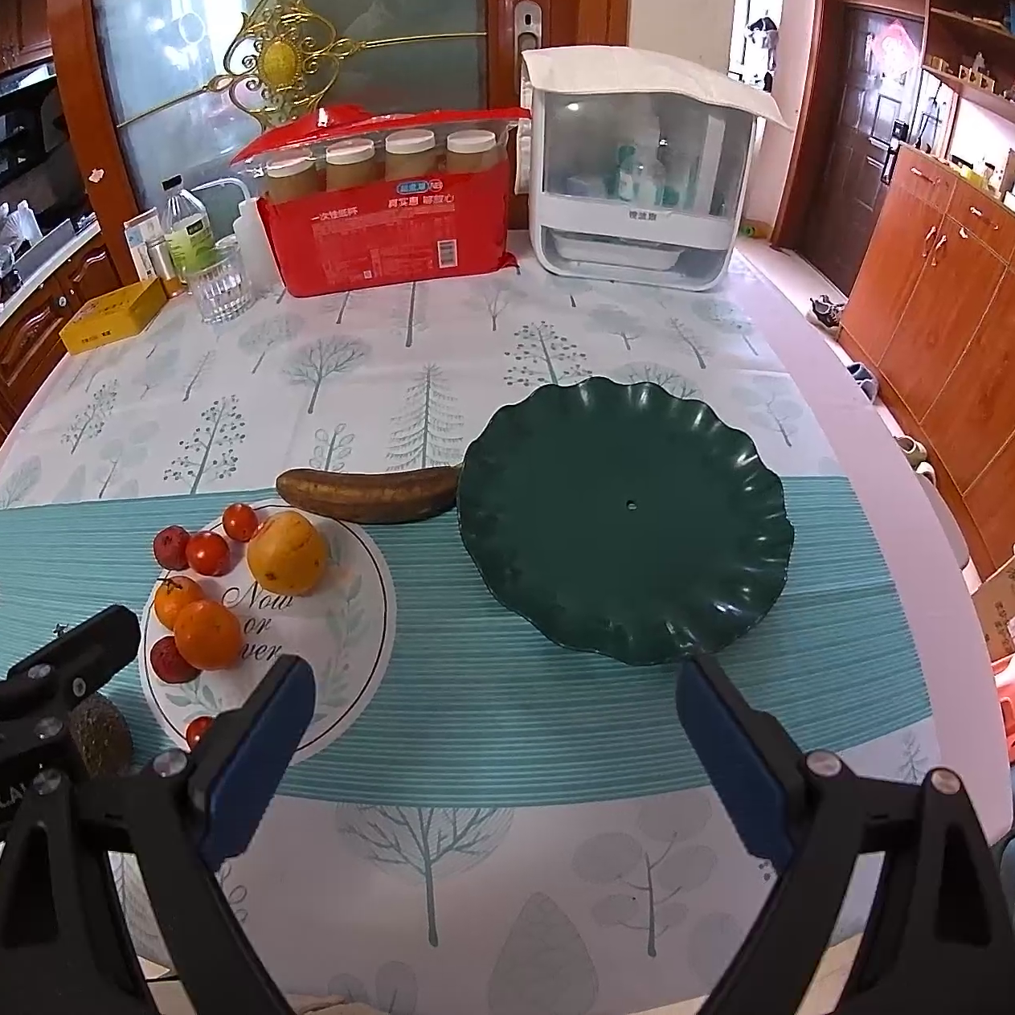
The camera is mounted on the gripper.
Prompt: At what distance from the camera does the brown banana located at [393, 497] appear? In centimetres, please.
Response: ~32.3 cm

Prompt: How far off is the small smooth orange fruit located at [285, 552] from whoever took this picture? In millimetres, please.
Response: ~281 mm

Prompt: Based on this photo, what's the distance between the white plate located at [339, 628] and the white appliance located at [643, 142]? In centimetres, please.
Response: ~57.3 cm

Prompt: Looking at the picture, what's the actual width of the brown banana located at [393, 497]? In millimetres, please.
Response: ~35 mm

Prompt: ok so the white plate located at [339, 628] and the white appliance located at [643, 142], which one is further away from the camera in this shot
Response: the white appliance

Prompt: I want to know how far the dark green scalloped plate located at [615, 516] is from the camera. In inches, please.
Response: ~13.3 in

